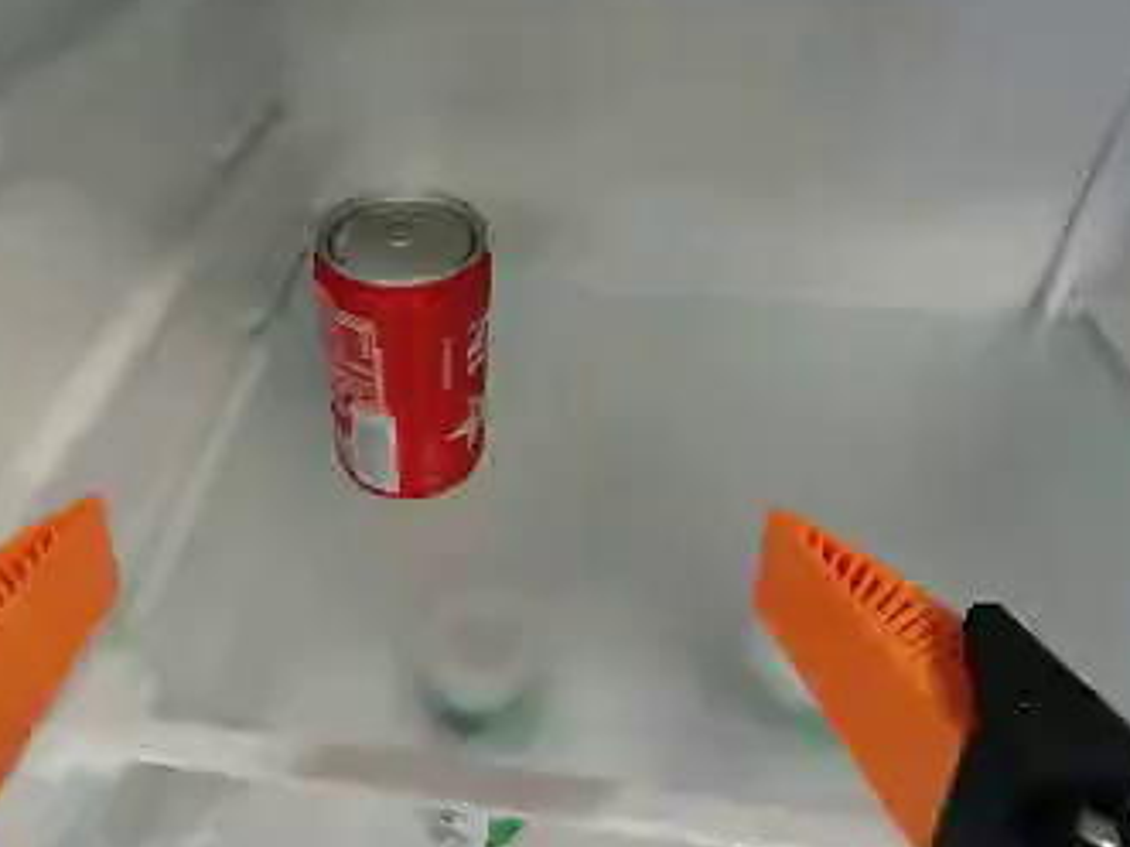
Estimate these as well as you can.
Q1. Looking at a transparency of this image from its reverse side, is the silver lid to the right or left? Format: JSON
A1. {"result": "right"}

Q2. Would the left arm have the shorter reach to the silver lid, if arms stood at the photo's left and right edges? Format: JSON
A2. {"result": "yes"}

